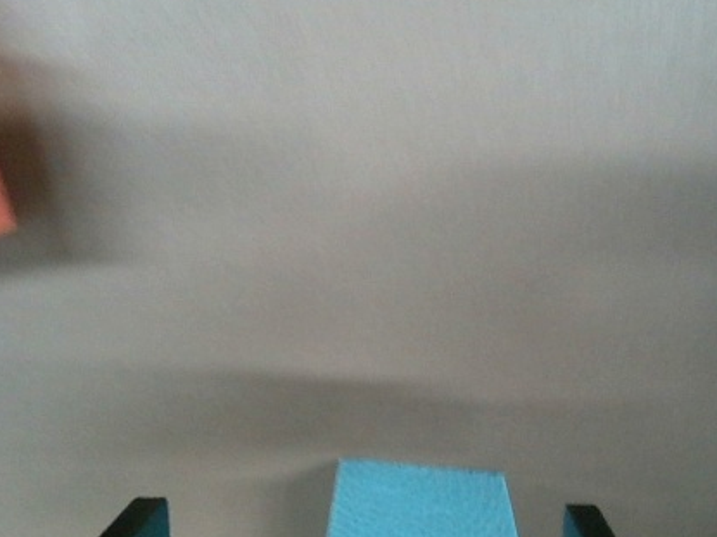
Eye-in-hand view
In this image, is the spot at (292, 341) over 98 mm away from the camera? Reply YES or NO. YES.
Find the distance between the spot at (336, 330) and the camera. 228 mm.
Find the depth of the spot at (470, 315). 224 mm.
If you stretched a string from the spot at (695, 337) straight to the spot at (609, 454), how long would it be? 52 mm.
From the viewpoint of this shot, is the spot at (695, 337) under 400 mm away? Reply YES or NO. YES.
